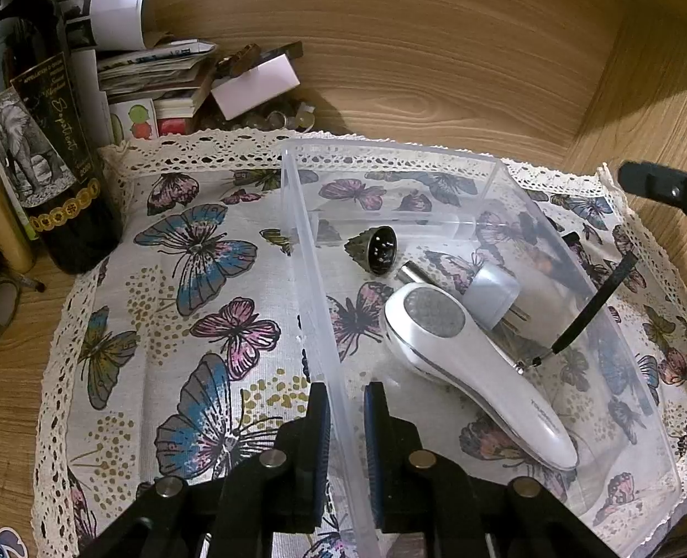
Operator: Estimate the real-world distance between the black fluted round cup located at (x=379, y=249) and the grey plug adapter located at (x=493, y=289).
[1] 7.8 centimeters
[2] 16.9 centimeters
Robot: 1
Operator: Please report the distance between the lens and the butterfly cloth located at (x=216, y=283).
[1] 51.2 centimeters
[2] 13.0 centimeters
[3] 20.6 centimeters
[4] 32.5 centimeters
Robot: 3
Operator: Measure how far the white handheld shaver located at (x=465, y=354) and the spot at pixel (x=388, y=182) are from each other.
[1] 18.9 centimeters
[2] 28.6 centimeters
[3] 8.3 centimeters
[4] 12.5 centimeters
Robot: 4
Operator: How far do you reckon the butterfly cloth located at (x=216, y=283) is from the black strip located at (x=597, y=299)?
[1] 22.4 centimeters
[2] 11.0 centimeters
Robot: 1
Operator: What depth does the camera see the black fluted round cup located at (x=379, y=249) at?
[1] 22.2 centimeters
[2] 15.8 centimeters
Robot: 1
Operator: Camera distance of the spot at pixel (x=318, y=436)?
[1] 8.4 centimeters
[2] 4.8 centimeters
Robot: 1
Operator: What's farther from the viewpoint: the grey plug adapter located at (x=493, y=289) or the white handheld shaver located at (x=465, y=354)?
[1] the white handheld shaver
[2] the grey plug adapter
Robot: 2
